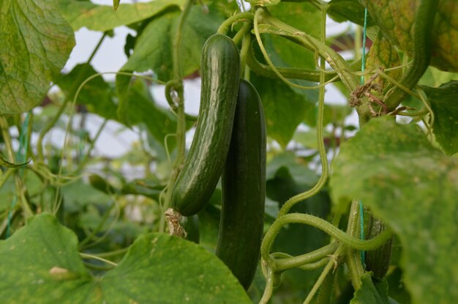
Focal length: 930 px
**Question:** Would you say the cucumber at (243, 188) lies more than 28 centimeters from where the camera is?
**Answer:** yes

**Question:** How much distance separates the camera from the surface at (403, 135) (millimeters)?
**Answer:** about 569 millimeters

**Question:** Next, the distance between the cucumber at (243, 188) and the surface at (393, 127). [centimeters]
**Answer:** about 13.8 centimeters

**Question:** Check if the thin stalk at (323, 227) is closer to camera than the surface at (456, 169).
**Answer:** no

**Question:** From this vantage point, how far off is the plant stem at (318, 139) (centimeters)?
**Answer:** about 69.5 centimeters

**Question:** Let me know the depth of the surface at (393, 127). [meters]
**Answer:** about 0.570 meters

